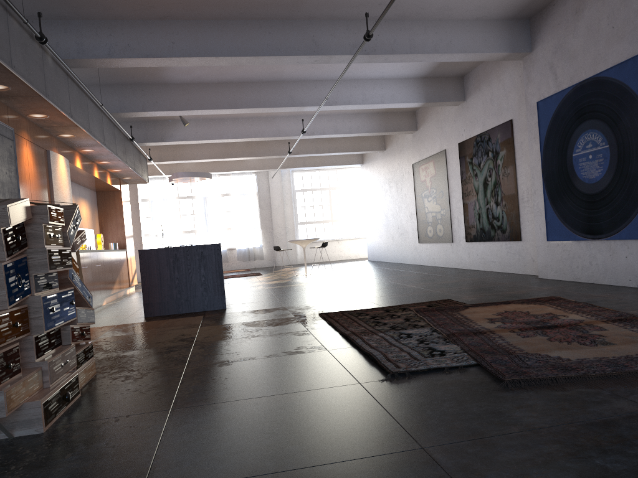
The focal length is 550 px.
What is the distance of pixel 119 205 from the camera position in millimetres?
12919

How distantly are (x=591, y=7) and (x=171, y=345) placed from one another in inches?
255

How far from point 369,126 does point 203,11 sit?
7163 millimetres

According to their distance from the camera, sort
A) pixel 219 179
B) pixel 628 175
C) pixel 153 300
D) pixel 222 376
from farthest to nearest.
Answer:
pixel 219 179 > pixel 153 300 > pixel 628 175 > pixel 222 376

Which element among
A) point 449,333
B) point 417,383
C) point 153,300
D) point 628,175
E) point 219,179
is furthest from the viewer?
point 219,179

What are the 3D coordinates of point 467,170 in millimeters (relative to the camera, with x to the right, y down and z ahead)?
(2590, -1663, 11429)

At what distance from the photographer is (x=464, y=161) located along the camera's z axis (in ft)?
37.8

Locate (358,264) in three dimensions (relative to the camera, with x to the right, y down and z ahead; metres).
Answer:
(0.52, 0.43, 17.97)

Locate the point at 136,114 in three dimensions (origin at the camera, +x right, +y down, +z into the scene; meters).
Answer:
(-3.77, -2.51, 10.11)

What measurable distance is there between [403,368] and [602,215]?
15.8 feet

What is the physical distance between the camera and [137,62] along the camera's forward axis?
7405 mm

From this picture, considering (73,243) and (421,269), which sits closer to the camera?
(73,243)

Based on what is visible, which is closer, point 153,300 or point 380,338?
point 380,338

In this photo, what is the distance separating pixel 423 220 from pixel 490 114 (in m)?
4.37

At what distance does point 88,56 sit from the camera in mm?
7115

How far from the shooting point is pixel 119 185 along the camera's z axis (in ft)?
42.2

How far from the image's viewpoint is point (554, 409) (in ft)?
8.49

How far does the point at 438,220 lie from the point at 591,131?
6.12 meters

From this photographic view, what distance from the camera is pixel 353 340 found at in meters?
4.63

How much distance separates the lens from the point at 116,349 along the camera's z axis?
17.4 ft

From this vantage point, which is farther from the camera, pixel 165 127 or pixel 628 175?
pixel 165 127

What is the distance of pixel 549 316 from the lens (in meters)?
4.97

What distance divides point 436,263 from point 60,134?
345 inches
